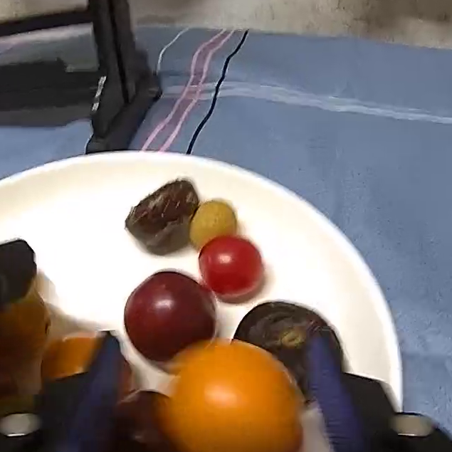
<question>Dragging both straight at the camera, does the red cherry tomato @ x=228, y=260 reach it after the orange @ x=233, y=408? Answer in JSON.</question>
<answer>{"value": "yes"}</answer>
<question>After applying np.flipud to the image, which would appear lower, the red cherry tomato @ x=228, y=260 or the orange @ x=233, y=408? Answer in JSON.</question>
<answer>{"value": "the red cherry tomato"}</answer>
